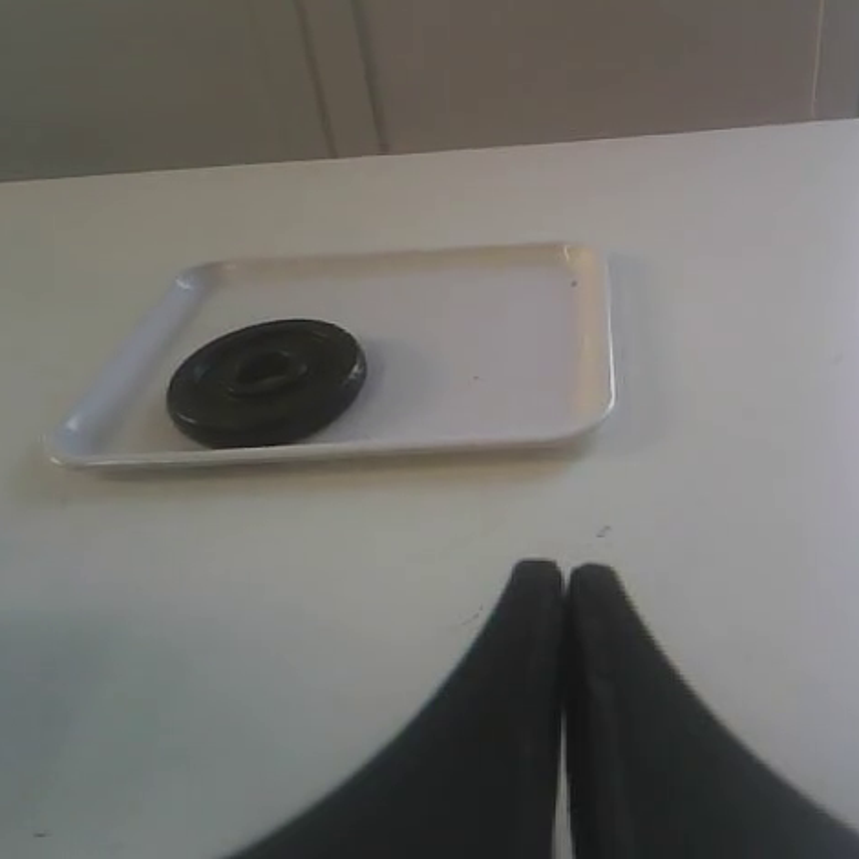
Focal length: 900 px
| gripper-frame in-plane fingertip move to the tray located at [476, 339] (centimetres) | left: 4; down: 7 |
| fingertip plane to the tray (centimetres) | 35 |
